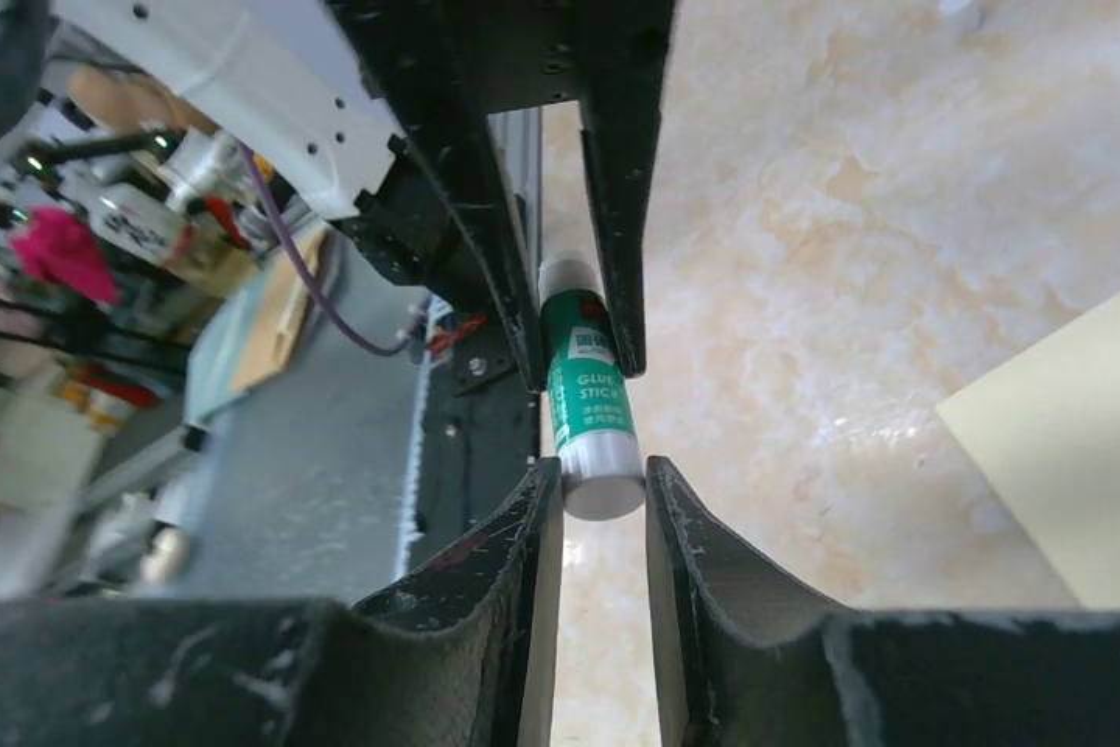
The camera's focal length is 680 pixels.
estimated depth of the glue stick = 147 millimeters
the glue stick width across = 18 millimeters
